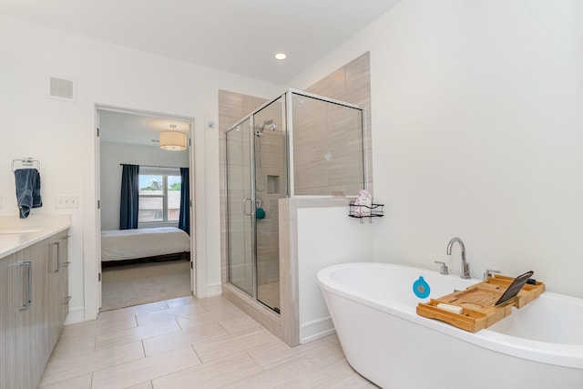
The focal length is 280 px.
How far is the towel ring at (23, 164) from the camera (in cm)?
247.2
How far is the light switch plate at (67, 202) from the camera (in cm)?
260.9
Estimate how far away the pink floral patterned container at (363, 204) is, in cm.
249.4
